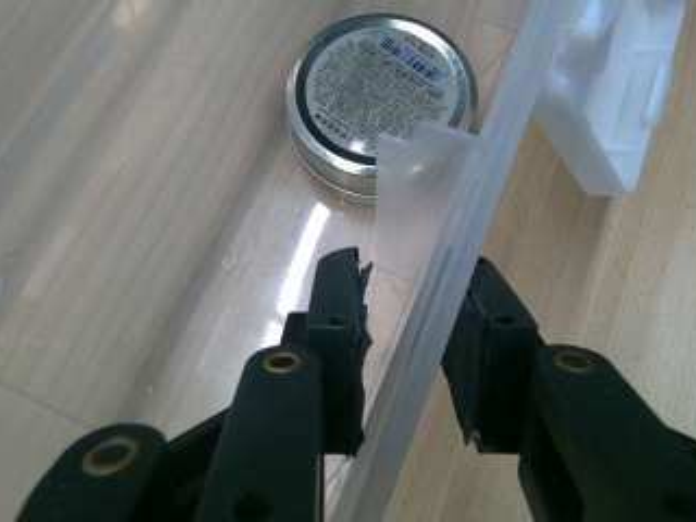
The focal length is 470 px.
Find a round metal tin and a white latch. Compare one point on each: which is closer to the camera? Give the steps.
Round metal tin: pixel (381, 88), depth ≈ 16.6 cm
White latch: pixel (614, 98), depth ≈ 12.6 cm
Depths: 12.6 < 16.6
Closer: white latch
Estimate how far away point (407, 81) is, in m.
0.166
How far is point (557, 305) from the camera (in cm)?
17.0
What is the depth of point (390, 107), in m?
0.164
